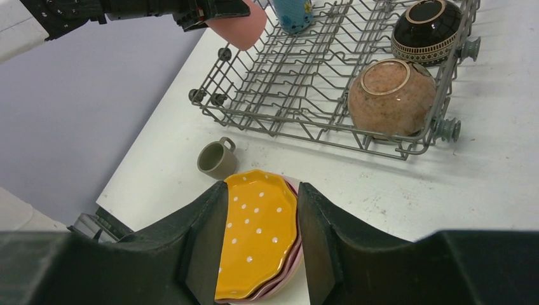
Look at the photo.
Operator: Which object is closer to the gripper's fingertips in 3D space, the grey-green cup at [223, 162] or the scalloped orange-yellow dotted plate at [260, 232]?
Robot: the scalloped orange-yellow dotted plate
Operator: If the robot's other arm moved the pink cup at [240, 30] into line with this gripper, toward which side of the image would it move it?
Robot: right
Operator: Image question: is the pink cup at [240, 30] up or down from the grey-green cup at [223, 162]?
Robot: up
